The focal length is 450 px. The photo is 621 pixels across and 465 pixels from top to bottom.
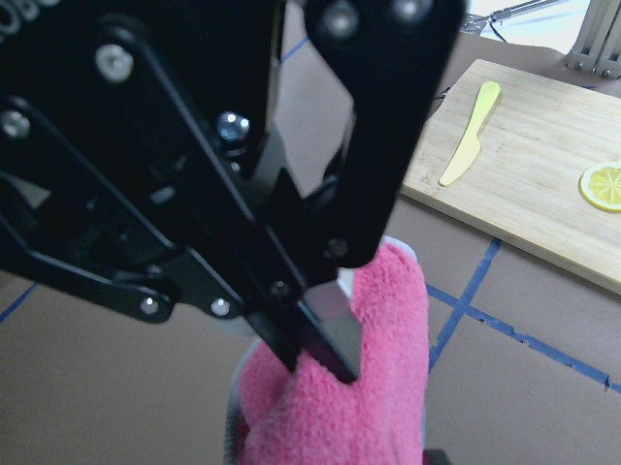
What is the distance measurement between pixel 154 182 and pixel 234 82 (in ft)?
0.088

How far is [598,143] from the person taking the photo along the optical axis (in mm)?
480

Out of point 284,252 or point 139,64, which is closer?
point 139,64

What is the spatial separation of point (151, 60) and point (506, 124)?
20.28 inches

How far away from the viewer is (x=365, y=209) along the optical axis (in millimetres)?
96

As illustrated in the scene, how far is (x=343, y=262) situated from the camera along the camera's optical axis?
108 millimetres

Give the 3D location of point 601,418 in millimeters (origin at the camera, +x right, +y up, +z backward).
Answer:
(223, -144, -344)

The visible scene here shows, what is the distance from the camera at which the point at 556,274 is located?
1.367 feet

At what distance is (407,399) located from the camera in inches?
5.85

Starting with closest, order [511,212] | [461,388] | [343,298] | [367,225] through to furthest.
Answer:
[367,225]
[343,298]
[461,388]
[511,212]

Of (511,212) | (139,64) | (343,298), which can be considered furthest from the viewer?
(511,212)

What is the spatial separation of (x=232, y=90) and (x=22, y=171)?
0.145ft

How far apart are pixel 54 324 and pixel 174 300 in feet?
1.415

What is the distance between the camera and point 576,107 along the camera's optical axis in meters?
0.515

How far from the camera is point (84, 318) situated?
18.34 inches

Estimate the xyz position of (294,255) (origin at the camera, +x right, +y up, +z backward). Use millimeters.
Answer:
(-4, -6, -110)

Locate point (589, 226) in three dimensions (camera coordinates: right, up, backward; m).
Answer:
(0.263, 0.005, -0.424)

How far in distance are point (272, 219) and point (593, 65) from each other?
1.998 ft

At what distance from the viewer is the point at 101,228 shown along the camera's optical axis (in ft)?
0.316

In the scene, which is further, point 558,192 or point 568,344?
point 558,192

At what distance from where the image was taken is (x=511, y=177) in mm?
470

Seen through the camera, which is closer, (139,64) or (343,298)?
(139,64)

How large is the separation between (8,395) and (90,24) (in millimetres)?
479
